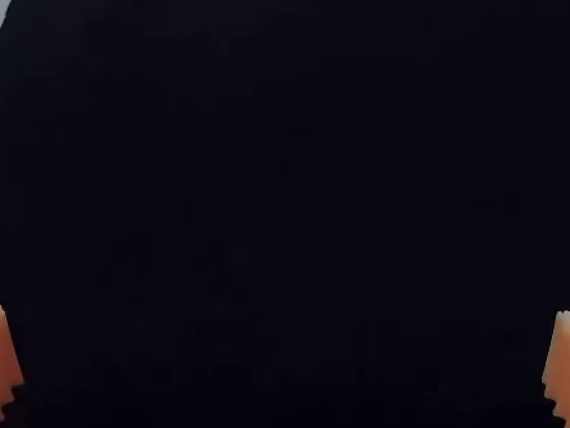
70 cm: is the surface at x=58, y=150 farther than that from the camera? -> no
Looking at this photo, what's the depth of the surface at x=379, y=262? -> 28.0 cm
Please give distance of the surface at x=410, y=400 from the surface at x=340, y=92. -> 16.1 cm
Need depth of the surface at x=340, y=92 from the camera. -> 34.2 cm
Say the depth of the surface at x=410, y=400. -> 24.3 cm
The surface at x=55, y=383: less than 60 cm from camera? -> yes
